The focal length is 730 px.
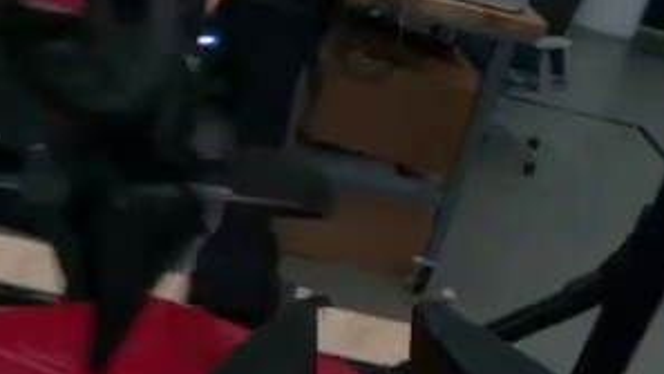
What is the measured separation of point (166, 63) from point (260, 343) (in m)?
0.197

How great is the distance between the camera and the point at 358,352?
845 mm

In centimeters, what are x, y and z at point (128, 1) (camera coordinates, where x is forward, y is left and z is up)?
(25.8, 7.3, 6.6)

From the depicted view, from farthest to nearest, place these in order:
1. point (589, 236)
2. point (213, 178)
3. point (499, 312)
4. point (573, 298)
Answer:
point (589, 236)
point (499, 312)
point (573, 298)
point (213, 178)

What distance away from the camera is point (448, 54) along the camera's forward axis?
270.6 cm

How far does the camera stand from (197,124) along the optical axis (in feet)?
0.978

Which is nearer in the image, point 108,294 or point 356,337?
point 108,294

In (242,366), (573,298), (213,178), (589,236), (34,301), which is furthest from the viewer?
(589,236)

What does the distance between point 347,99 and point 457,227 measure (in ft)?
2.815

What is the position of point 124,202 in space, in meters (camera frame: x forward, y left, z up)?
(0.288, 0.084, -0.006)

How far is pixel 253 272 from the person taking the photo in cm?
67.0

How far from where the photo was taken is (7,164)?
30.4cm

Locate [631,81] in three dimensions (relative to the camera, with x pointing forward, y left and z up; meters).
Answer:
(5.438, -2.207, 0.772)

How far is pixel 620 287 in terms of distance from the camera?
26.25 inches

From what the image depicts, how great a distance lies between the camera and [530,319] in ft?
2.258

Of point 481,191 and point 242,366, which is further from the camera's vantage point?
point 481,191

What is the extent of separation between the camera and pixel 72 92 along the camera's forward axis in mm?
252

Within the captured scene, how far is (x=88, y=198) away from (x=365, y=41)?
227.8 centimetres

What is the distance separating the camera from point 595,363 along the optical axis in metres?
0.712

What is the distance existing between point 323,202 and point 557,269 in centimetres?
278.8

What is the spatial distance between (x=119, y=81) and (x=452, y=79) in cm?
235.8

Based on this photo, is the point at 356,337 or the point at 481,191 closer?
the point at 356,337

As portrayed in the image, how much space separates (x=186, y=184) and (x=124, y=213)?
0.028 m
